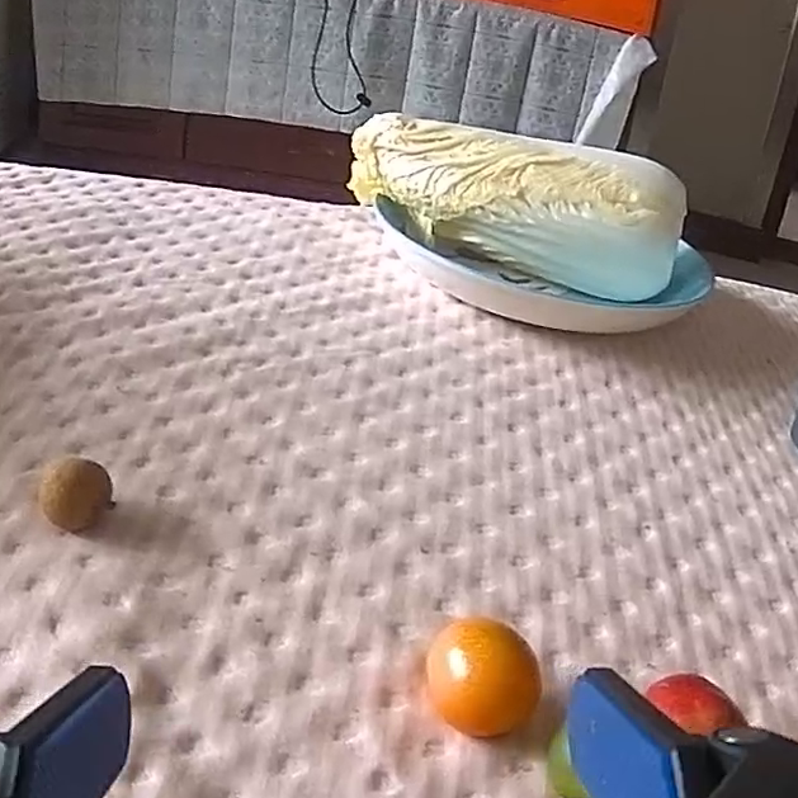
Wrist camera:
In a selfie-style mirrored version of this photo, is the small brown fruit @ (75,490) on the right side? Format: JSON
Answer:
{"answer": "yes"}
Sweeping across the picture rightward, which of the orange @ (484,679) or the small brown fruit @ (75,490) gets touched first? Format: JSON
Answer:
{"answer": "the small brown fruit"}
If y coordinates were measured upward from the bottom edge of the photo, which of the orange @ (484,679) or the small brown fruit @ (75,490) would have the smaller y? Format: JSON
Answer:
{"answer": "the orange"}
